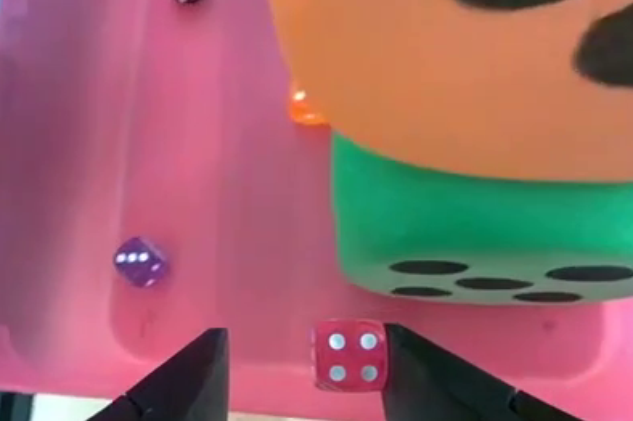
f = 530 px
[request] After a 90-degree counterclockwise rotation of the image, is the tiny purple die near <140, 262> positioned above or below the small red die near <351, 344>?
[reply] Below.
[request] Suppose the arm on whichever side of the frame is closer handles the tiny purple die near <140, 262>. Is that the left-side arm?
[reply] Yes.
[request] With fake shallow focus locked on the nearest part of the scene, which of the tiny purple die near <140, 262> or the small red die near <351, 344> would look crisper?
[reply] The small red die.
